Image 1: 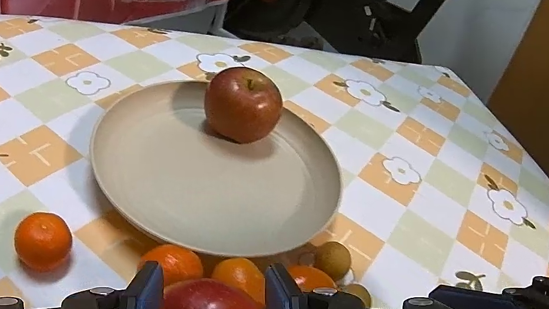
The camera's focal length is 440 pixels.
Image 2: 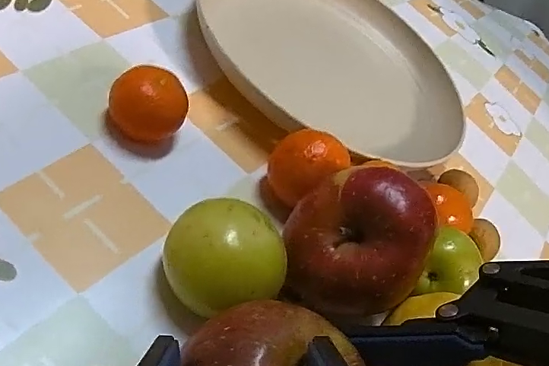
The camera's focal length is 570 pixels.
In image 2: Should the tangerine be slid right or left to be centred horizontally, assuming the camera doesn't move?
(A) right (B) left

A

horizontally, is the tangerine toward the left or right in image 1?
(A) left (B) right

A

